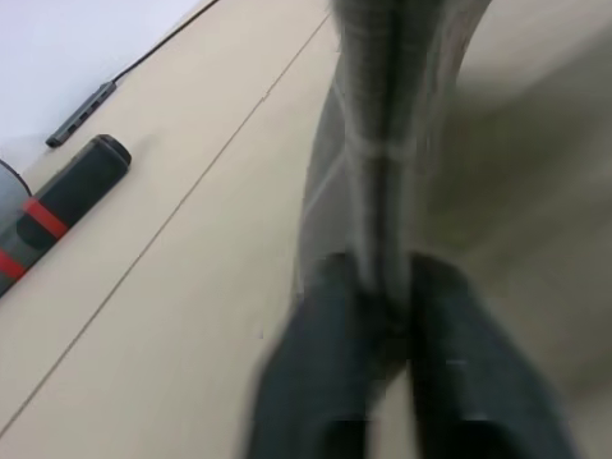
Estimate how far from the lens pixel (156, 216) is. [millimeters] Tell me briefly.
About 308 mm.
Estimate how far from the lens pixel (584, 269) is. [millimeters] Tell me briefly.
About 123 mm.
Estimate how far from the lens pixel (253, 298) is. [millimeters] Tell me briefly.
About 198 mm.
